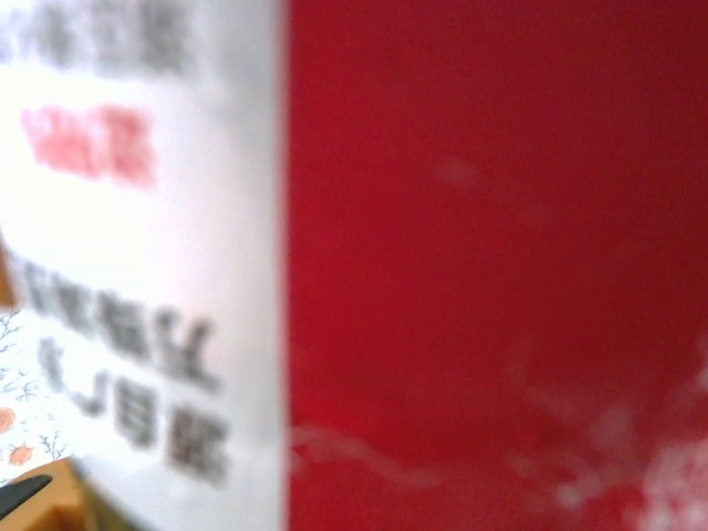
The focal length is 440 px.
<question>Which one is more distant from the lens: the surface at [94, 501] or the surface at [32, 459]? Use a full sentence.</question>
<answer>Comparing the surface at [32, 459] and the surface at [94, 501], the more distant object is the surface at [32, 459].</answer>
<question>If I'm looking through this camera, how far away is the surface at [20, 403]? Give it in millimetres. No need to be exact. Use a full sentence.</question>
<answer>The range from the camera to the surface at [20, 403] is 463 millimetres.</answer>
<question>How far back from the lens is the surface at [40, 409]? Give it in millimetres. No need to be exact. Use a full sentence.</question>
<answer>The surface at [40, 409] is at a depth of 460 millimetres.</answer>
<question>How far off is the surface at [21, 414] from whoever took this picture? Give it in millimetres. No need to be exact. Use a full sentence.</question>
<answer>The photo places the surface at [21, 414] at a depth of 453 millimetres.</answer>
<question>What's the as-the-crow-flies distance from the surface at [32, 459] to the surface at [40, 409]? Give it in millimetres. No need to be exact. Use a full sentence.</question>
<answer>From the surface at [32, 459] to the surface at [40, 409] it is 64 millimetres.</answer>
